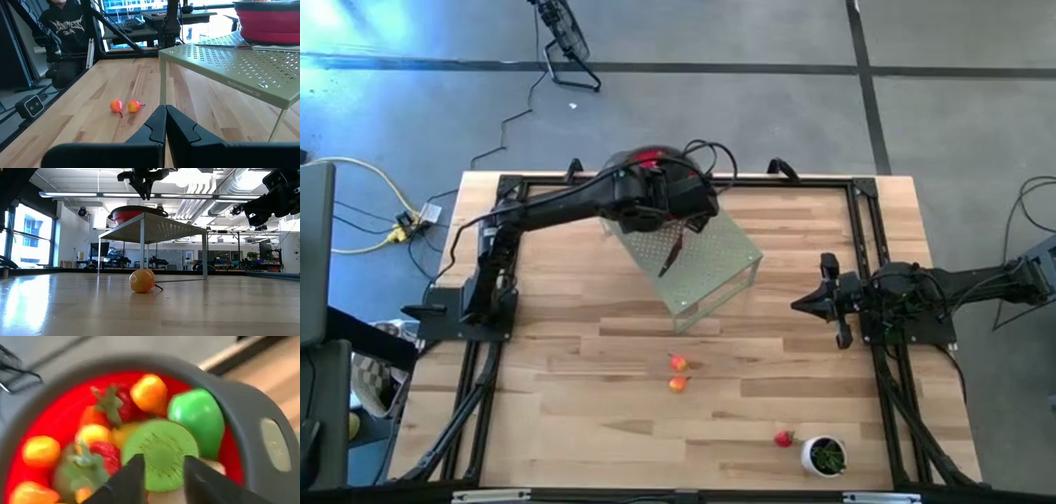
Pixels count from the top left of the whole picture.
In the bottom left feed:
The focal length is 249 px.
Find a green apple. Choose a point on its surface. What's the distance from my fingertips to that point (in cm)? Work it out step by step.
Where the fingertips would meet: at (162, 469), depth ≈ 11.0 cm
Green apple: at (197, 418), depth ≈ 17.1 cm
Ahead = object depth − fingertip depth = 17.1 − 11.0 = 6.1 cm
Right of the fingertips ≈ 3.0 cm
Down from the fingertips ≈ -2.4 cm
Total distance = √(ahead² + right² + down²) = √(6.1² + 3.0² + (-2.4)²) = 7.2 cm
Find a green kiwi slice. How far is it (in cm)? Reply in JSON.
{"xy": [162, 448], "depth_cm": 16.1}
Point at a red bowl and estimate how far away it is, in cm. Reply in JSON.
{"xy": [46, 412], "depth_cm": 22.3}
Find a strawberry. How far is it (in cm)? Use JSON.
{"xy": [115, 405], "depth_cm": 20.4}
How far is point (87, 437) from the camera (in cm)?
19.1
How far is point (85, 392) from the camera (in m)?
0.225
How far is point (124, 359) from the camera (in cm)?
20.9
